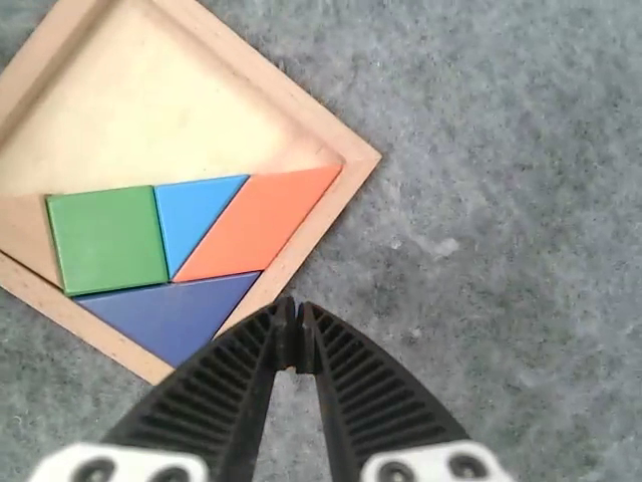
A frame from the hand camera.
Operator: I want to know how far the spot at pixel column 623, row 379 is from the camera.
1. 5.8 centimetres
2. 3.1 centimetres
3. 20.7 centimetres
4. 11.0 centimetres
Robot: 3.
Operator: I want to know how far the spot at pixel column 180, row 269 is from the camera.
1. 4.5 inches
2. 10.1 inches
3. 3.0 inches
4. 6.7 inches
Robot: 4.
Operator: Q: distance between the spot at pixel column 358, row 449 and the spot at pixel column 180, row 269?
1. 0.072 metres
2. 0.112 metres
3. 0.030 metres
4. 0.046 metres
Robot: 2.
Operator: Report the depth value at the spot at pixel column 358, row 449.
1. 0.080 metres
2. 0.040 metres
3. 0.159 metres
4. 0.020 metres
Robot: 1.
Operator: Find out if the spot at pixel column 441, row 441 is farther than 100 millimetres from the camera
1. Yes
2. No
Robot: 2.
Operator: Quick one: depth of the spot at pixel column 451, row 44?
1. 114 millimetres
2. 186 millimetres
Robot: 2.
